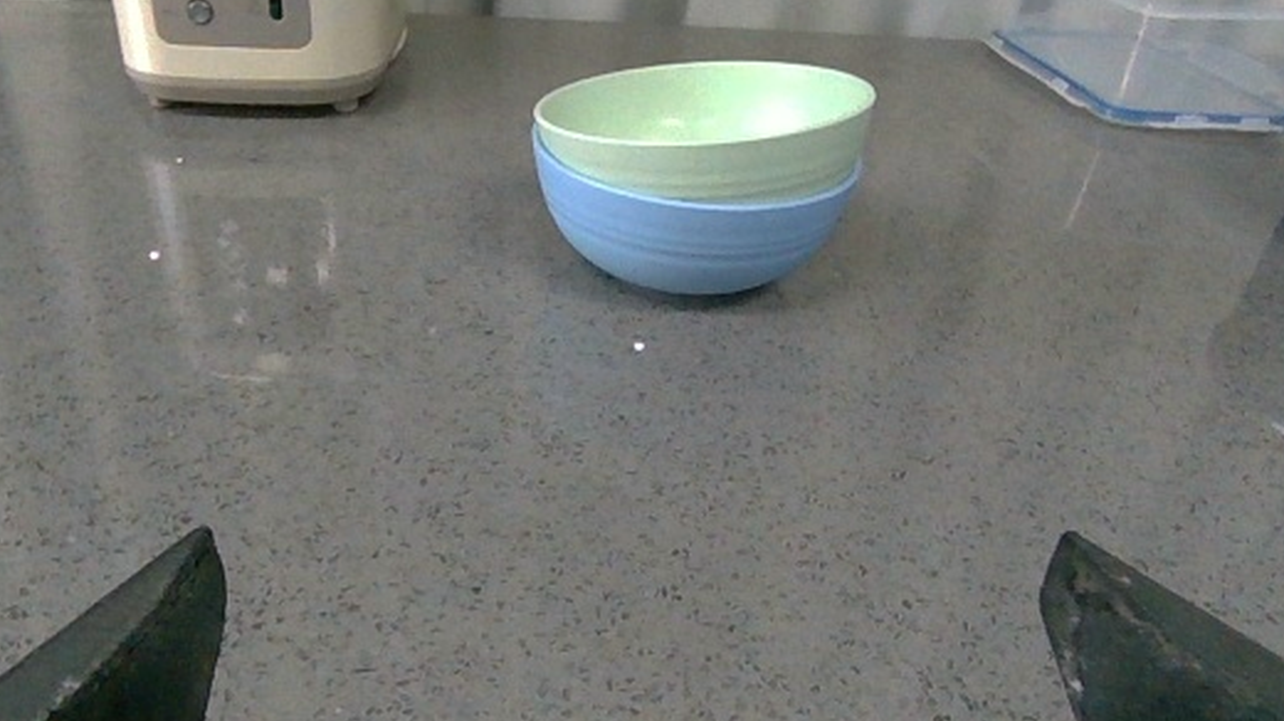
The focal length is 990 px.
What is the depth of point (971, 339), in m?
0.40
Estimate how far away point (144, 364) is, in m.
0.36
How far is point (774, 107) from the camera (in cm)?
43.8
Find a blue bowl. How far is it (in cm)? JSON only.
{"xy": [667, 245], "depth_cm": 36.6}
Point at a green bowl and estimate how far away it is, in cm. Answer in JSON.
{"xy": [707, 154], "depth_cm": 34.5}
